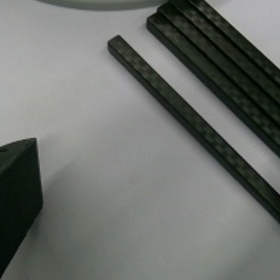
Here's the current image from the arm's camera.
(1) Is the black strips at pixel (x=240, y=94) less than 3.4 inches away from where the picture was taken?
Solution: No.
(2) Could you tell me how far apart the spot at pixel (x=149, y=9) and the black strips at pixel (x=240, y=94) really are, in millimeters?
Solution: Approximately 54 millimeters.
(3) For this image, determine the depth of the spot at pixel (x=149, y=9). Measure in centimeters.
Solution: Approximately 13.0 centimeters.
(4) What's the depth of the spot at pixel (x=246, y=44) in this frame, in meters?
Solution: Approximately 0.117 meters.
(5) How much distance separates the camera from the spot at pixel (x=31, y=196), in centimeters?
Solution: Approximately 8.4 centimeters.
